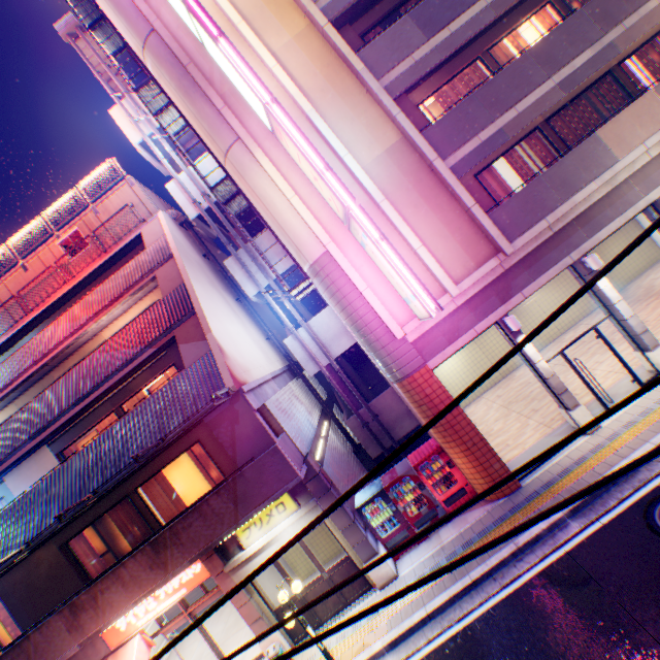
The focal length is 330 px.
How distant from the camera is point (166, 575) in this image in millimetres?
9289

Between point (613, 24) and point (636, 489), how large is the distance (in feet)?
42.0

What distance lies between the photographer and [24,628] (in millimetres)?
10828

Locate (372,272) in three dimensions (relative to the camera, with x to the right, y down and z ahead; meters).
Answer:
(1.30, -1.74, 10.02)

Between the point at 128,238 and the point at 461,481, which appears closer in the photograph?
the point at 461,481

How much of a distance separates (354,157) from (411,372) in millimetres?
6808

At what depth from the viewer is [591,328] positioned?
32.7ft

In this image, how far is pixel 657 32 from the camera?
11.0 metres

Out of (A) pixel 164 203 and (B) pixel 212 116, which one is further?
(A) pixel 164 203

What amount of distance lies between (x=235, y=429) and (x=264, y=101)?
8.86 meters

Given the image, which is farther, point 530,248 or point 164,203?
point 164,203

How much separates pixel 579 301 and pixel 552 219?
9805 millimetres

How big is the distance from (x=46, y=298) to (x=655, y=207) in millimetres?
24441

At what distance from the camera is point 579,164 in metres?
9.60

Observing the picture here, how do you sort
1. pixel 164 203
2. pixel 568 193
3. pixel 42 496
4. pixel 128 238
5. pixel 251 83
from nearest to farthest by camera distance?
pixel 251 83
pixel 568 193
pixel 42 496
pixel 128 238
pixel 164 203

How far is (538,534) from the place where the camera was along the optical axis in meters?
8.02

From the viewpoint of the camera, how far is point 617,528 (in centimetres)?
708

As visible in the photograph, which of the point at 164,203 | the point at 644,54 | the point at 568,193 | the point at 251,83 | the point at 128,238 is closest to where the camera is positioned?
the point at 251,83

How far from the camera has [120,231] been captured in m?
17.0

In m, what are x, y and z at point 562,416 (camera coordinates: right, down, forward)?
(7.88, 2.92, 11.19)

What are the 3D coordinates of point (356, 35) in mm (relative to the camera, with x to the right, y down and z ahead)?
(904, -10121, 11344)

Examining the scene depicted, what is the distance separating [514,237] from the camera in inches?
380

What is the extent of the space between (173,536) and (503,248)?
1247cm
